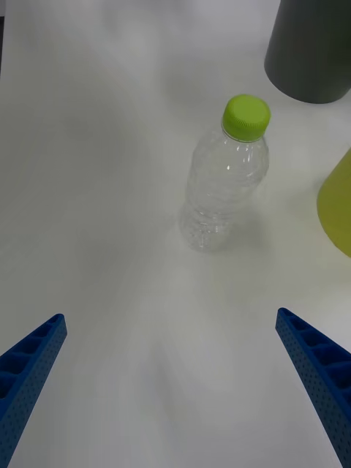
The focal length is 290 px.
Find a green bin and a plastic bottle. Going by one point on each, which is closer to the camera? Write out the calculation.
Green bin: at (338, 208), depth ≈ 35.7 cm
Plastic bottle: at (223, 183), depth ≈ 22.9 cm
Depths: 22.9 < 35.7
Answer: plastic bottle
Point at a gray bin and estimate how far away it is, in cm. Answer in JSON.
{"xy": [311, 47], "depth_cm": 40.6}
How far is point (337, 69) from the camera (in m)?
0.418
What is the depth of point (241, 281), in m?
0.360
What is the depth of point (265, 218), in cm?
39.7
